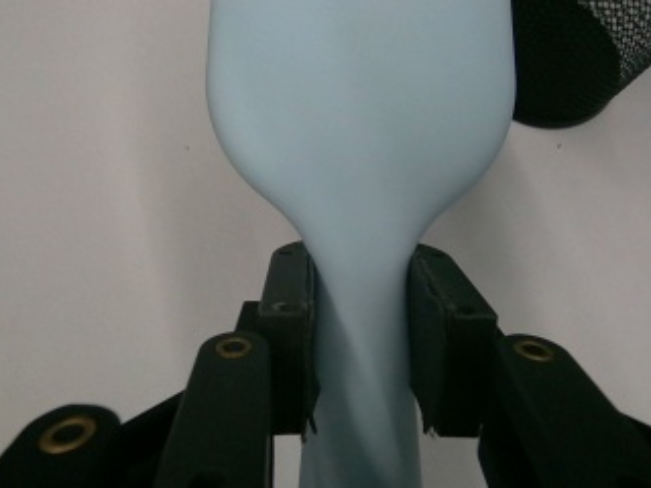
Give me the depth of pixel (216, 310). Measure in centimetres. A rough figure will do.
18 cm
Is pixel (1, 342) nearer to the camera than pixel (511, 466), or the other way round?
Pixel (511, 466)
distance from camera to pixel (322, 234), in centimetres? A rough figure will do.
9 cm
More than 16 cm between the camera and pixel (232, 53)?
No
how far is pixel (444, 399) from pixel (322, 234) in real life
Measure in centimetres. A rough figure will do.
4 cm
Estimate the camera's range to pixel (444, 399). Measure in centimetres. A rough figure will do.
8 cm
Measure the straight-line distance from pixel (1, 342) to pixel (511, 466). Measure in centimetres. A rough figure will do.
18 cm
